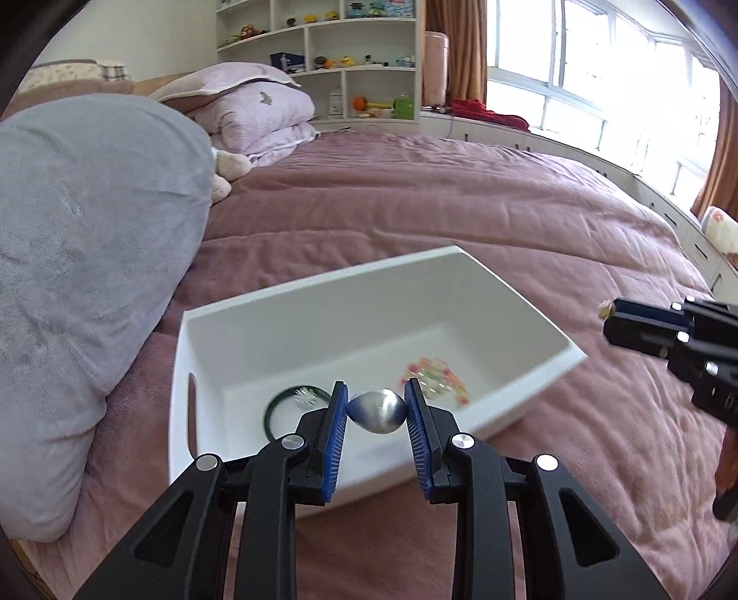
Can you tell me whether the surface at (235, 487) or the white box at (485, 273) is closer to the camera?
the surface at (235, 487)
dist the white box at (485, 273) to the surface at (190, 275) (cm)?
44.8 centimetres
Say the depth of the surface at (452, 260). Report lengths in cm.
29.2 centimetres
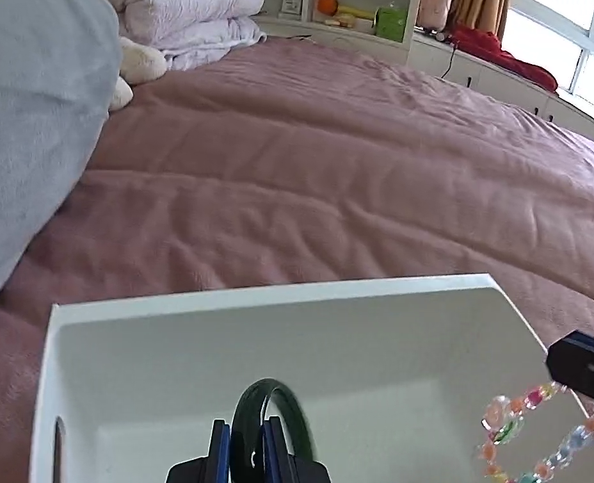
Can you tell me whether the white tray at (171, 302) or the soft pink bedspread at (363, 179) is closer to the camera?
the white tray
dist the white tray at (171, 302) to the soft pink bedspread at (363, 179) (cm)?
33.5 centimetres
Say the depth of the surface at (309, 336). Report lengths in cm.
22.8 centimetres
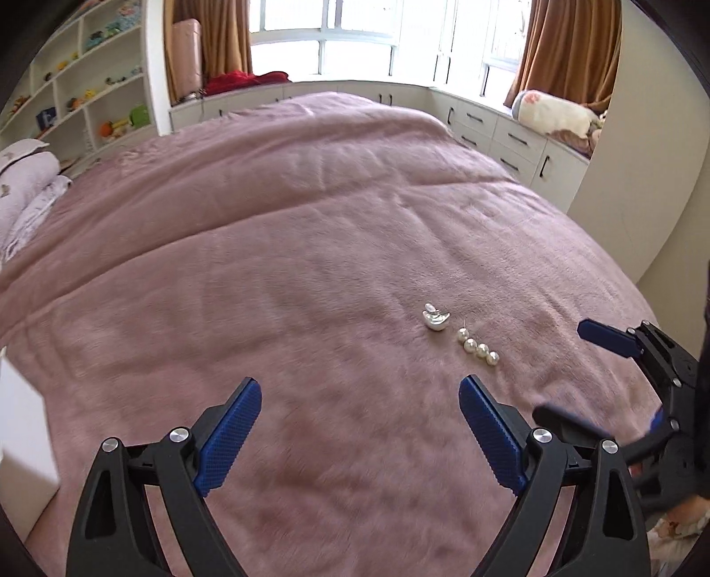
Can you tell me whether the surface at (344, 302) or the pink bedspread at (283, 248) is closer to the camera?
the surface at (344, 302)
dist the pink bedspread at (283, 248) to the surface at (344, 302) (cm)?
10.4 centimetres
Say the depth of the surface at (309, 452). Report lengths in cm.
16.8 centimetres
